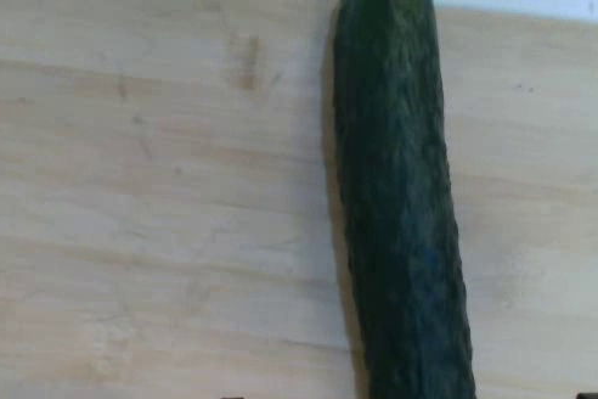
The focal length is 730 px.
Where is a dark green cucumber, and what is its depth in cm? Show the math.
Pixel: (388, 100)
Endpoints: (351, 274), (459, 260)
Size in pixels = √((459 − 351)² + (274 − 260)²) = 109 px
Actual size ≈ 3.7 cm
Depth = focal length × actual size / size in pixels = 730 × 3.7 / 109 = 24.8 cm
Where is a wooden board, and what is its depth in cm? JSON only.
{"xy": [113, 252], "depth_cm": 28.6}
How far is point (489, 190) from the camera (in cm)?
28.5
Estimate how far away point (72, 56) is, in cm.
30.4
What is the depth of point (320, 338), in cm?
27.5
